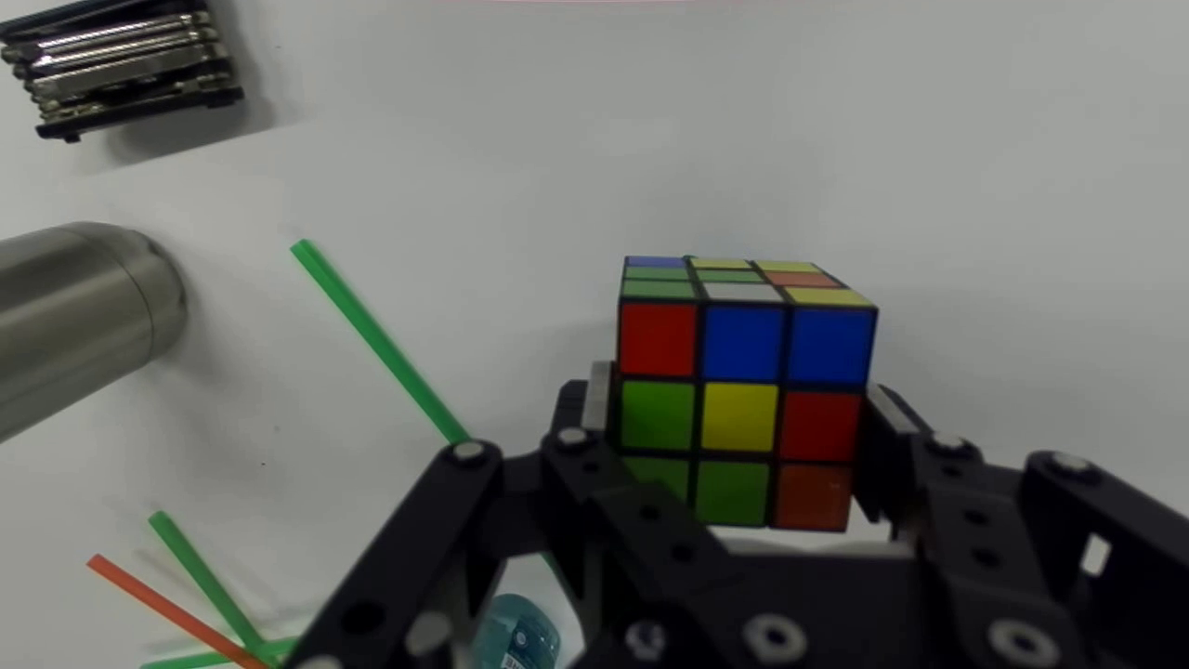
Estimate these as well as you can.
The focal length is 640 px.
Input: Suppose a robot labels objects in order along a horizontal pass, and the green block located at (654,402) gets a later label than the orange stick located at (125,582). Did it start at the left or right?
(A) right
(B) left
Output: B
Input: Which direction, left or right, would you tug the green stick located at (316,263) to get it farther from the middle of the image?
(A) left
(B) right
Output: A
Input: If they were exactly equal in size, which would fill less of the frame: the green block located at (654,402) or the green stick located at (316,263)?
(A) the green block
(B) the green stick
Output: B
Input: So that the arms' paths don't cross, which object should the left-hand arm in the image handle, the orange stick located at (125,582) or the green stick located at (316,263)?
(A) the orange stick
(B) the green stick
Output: A
